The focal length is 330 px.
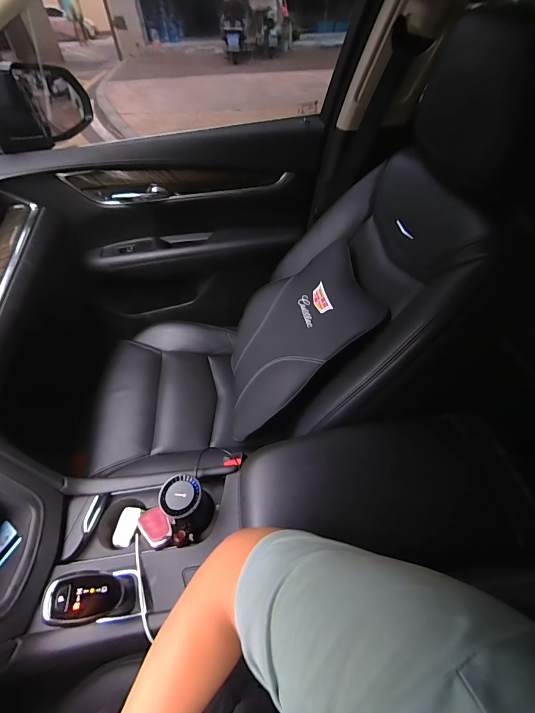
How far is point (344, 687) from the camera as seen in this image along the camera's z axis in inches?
6.72

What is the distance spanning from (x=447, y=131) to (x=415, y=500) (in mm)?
638

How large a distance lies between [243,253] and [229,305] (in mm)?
180

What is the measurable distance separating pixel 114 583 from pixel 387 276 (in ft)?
2.15

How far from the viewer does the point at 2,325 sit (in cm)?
60.7

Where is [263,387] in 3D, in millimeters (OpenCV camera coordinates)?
(-8, 65, 716)

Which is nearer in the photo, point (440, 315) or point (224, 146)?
point (440, 315)

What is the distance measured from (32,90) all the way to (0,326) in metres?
1.08

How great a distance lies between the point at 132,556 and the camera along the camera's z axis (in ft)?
1.71

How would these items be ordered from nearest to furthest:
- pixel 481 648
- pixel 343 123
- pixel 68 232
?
pixel 481 648
pixel 343 123
pixel 68 232

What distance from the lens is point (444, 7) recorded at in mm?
552

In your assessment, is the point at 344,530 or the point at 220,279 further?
the point at 220,279

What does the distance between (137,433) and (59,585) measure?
42.0cm

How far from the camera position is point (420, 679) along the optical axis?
0.14 meters

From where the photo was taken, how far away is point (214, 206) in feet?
3.20

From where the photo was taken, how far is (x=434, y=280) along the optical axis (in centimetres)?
51.6

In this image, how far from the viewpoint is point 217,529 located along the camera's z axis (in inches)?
21.31

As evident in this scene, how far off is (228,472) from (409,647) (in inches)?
18.03

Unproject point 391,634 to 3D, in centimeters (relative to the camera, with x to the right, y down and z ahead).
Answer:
(6.0, 13.4, 16.7)

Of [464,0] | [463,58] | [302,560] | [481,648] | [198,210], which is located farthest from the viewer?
[198,210]

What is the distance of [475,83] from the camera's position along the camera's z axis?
455 mm

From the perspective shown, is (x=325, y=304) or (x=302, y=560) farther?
(x=325, y=304)

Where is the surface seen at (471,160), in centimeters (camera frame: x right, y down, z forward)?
(30.5, -29.4, 47.7)
